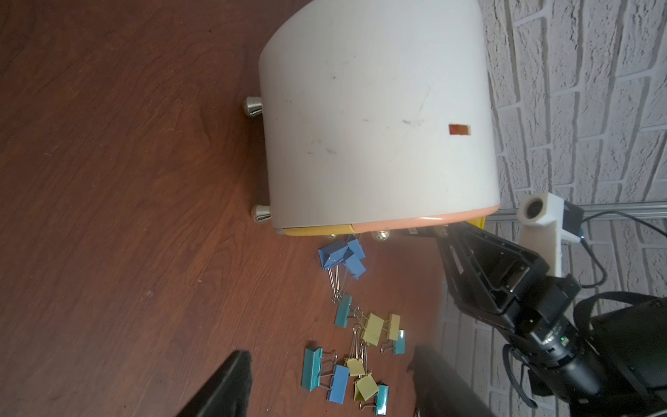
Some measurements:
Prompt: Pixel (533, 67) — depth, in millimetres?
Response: Somewhere near 496 millimetres.

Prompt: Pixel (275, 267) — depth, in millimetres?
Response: Somewhere near 347 millimetres.

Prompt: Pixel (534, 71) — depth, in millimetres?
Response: Somewhere near 501 millimetres.

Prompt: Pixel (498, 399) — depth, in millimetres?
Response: Somewhere near 668 millimetres.

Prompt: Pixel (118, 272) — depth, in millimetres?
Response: Somewhere near 222 millimetres.

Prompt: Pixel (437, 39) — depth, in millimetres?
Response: Somewhere near 183 millimetres.

